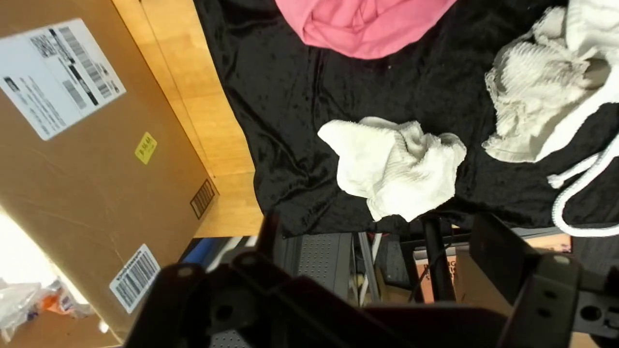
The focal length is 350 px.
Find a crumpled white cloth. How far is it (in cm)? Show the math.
Position in the image: (399, 165)
Edges: (337, 169), (457, 169)
Span in pixels = 457 − 337 = 120 px
True span ≈ 18.6 cm
Distance from the camera = focal length × true span / span in pixels = 350 × 18.6 / 120 = 54.3 cm
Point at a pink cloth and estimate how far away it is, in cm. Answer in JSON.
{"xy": [367, 24], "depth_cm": 45.3}
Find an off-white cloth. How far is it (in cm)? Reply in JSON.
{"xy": [527, 92], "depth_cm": 42.2}
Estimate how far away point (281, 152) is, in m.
0.601
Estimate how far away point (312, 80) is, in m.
0.529
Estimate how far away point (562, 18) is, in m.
0.420
